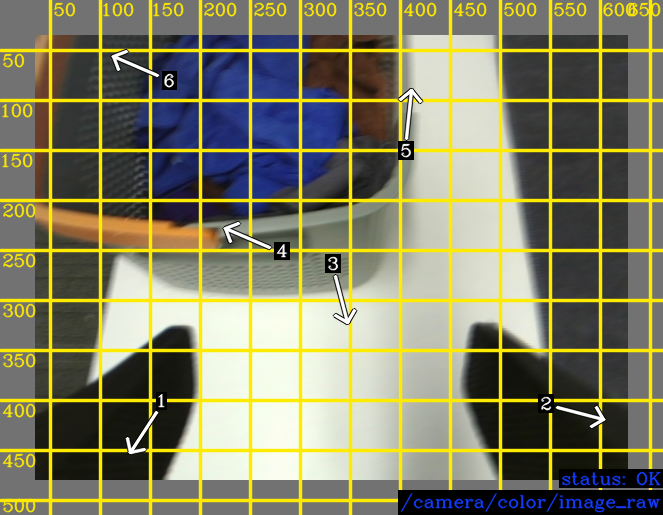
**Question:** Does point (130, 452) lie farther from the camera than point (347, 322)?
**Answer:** nope

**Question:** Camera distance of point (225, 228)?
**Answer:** Point (225, 228) sits about 26.5 cm away.

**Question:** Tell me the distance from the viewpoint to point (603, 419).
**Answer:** The camera is 7.5 cm from point (603, 419).

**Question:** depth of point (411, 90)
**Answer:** Looks like 30.6 cm.

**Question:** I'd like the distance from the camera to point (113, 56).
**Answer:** Looks like 41.2 cm.

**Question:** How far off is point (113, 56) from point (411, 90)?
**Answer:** My estimate is 27.6 cm.

